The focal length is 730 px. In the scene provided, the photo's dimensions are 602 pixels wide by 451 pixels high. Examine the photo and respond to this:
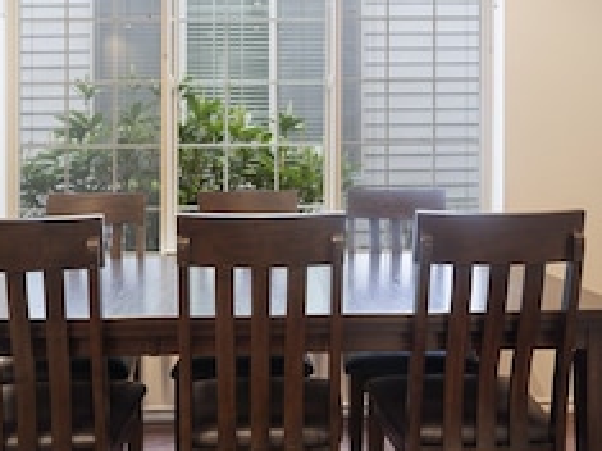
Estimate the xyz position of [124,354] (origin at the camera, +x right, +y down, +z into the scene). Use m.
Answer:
(-0.45, 0.32, 1.87)

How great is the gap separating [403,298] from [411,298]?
21 millimetres

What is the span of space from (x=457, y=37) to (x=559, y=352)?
205cm

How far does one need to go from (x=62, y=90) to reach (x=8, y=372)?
1551 mm

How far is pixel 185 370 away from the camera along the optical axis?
185cm

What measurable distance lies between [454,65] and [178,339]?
7.39ft

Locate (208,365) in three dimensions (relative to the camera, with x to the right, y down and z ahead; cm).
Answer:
(-33, 49, 265)

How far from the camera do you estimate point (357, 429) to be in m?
2.53

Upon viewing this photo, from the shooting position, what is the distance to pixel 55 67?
341cm

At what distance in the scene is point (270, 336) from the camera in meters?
1.81

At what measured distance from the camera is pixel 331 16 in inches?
136

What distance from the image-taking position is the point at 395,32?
350 cm

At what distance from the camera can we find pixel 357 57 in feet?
11.5

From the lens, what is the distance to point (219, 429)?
1.85 meters

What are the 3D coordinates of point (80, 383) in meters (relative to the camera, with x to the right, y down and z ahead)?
(-0.62, 0.44, 2.09)

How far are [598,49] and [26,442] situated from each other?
291 centimetres

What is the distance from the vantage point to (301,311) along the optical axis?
1772mm
